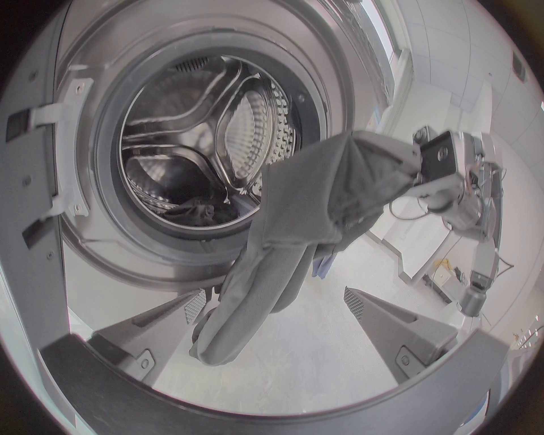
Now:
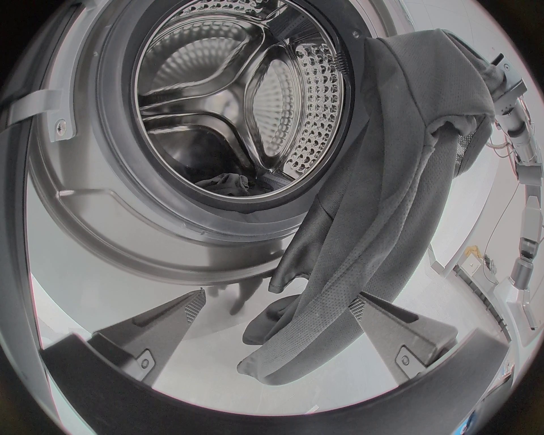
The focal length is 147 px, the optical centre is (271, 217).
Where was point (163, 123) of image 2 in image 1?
[147, 151]
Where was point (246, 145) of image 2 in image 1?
[217, 171]
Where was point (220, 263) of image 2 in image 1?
[187, 277]
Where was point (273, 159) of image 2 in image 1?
[242, 180]
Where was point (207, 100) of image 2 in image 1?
[184, 134]
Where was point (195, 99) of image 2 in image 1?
[174, 133]
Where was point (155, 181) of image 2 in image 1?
[144, 236]
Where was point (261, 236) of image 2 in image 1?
[214, 261]
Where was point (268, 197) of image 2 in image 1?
[226, 227]
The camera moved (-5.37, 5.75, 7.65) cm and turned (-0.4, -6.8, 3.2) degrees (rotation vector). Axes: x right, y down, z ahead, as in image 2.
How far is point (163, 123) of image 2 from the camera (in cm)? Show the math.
In image 1: (147, 151)
Lens distortion: too large to triangulate
Depth by eye ≈ 25.2 cm
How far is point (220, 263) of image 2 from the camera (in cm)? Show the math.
In image 1: (187, 277)
Lens distortion: too large to triangulate
Depth by eye ≈ 18.2 cm
